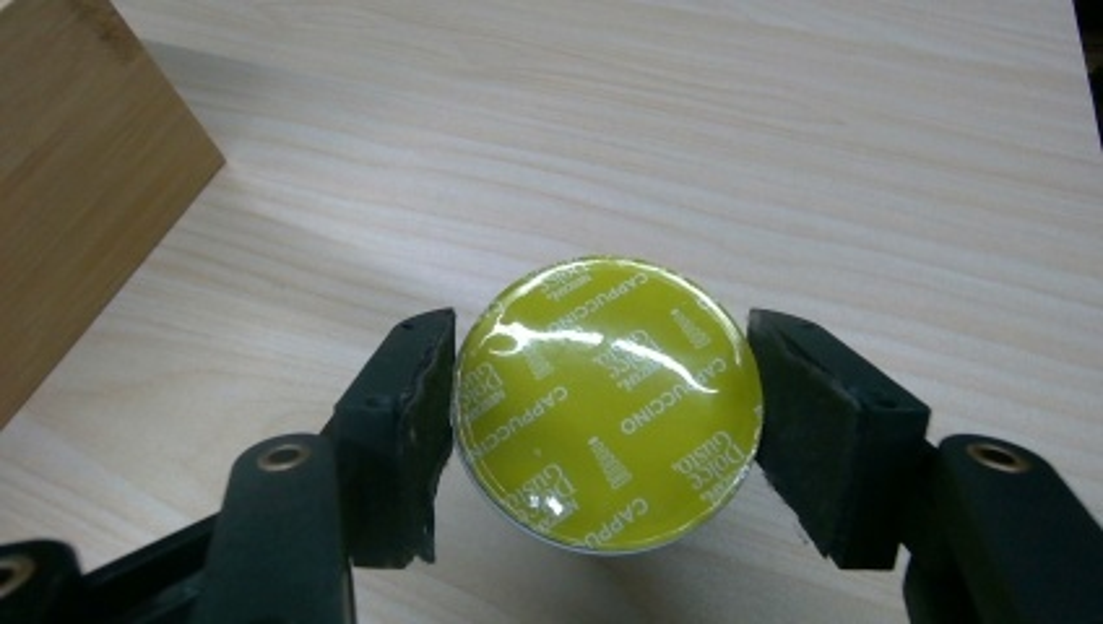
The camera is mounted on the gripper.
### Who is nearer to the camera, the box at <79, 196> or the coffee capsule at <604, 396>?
The coffee capsule

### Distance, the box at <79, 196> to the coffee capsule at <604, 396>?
About 172 mm

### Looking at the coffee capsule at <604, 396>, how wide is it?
About 46 mm

